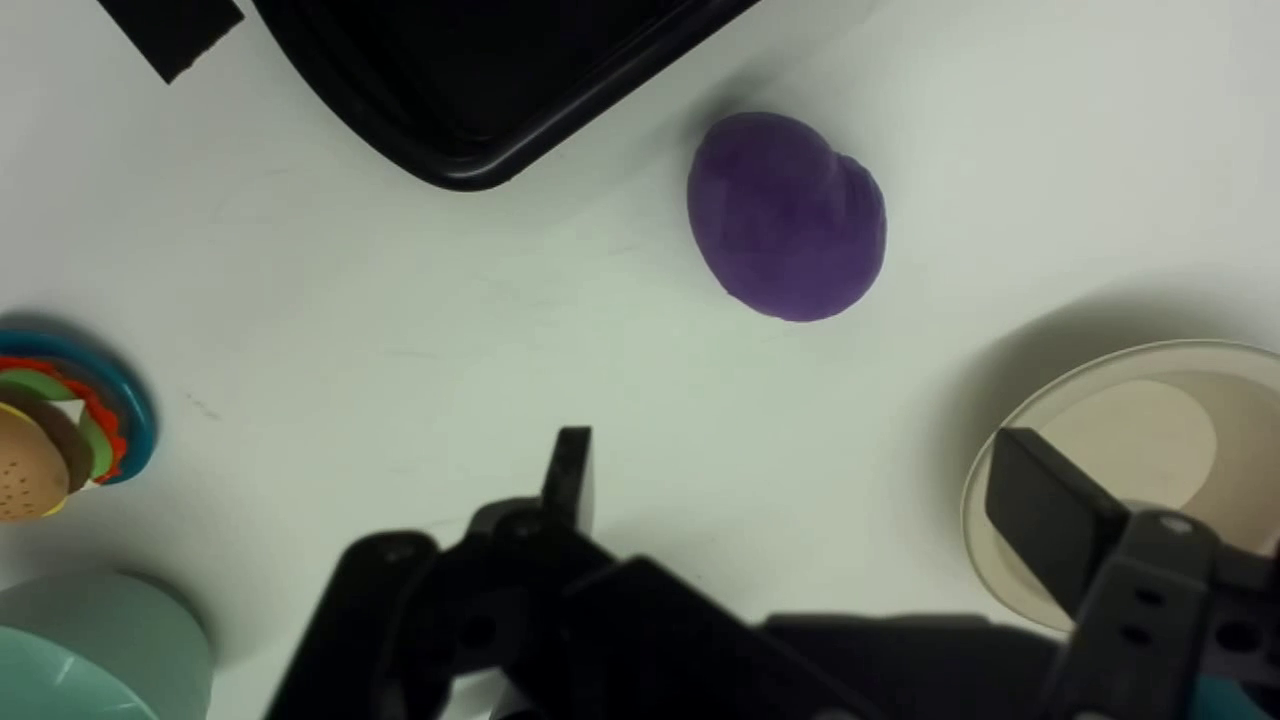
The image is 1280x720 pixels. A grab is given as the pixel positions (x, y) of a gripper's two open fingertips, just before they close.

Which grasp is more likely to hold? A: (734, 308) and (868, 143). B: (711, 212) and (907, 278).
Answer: A

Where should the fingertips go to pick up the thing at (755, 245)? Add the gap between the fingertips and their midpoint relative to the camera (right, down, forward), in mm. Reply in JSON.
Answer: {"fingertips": [[716, 304], [855, 121]], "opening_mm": 88, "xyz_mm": [54, -57, 287]}

